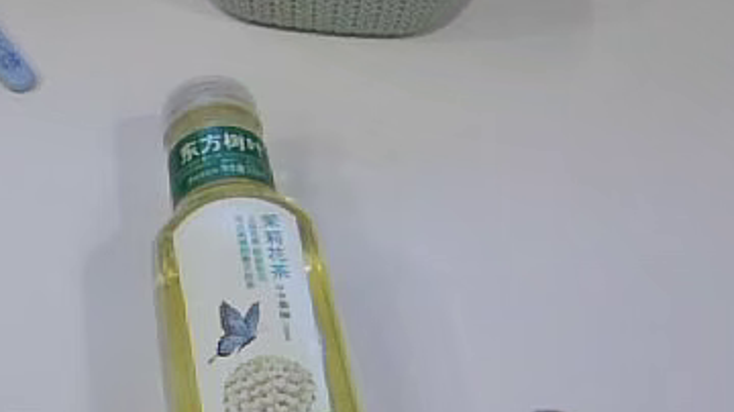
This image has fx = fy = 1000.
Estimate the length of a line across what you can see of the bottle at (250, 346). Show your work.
Physical span ≈ 5.7 cm
Edge pixels: (163, 360), (339, 333)
Span in the image = √((339 - 163)² + (360 - 333)²) = 178 px
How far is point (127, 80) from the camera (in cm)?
46.5
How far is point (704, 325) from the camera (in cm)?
39.5
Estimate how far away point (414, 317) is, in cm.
39.2
